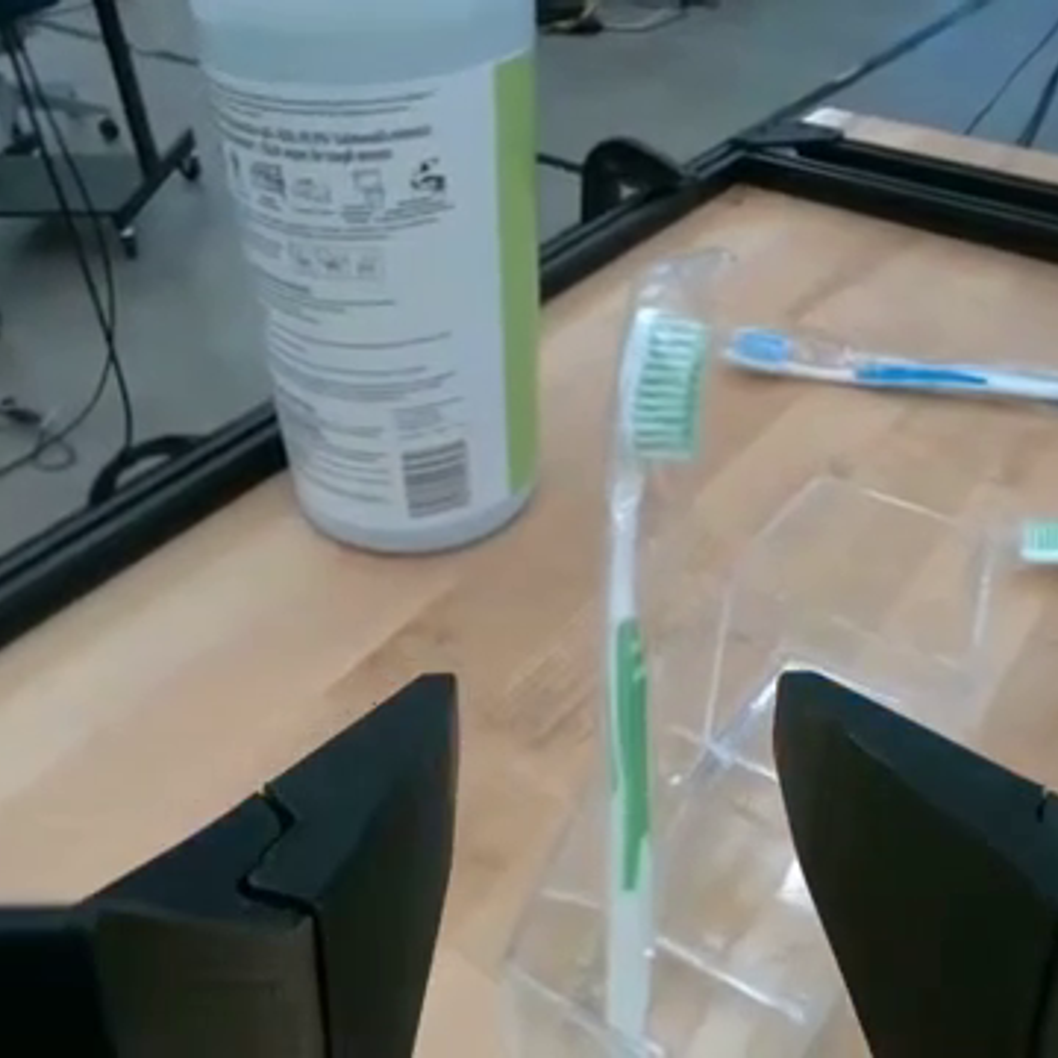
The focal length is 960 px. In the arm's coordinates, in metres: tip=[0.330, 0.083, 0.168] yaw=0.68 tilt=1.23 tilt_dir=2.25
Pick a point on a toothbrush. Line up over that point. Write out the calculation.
Toothbrush: pixel (627, 677)
Spot straight below the gripper: below the picture
Error right in the picture ~ 0.013 m
Error up in the picture ~ 0.068 m
Picture right, in the arm's axes = (cos(yaw), sin(yaw)) = (cos(0.68), sin(0.68)) = (0.778, 0.629)
Picture up, in the arm's axes = (-sin(yaw), cos(yaw)) = (-0.629, 0.778)
Move = error right * picture right + error up * picture up = 0.013 * (0.778, 0.629) + 0.068 * (-0.629, 0.778) = (-0.033, 0.061) m
Goal = tip + move = (0.330, 0.083) + (-0.033, 0.061) = (0.297, 0.144) m
Distance to move = sqrt((-0.033)**2 + 0.061**2) = 0.069 m
Lined up before moving (within 0.02 m)? 0.069 >= 0.02, so no
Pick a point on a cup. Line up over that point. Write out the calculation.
Cup: pixel (836, 621)
Spot straight below the gripper: below the picture
Error right in the picture ~ 0.107 m
Error up in the picture ~ 0.183 m
Picture right, in the arm's axes = (cos(yaw), sin(yaw)) = (cos(0.68), sin(0.68)) = (0.778, 0.629)
Picture up, in the arm's axes = (-sin(yaw), cos(yaw)) = (-0.629, 0.778)
Move = error right * picture right + error up * picture up = 0.107 * (0.778, 0.629) + 0.183 * (-0.629, 0.778) = (-0.032, 0.210) m
Goal = tip + move = (0.330, 0.083) + (-0.032, 0.210) = (0.298, 0.293) m
Distance to move = sqrt((-0.032)**2 + 0.210**2) = 0.212 m
Lined up before moving (within 0.02 m)? 0.212 >= 0.02, so no
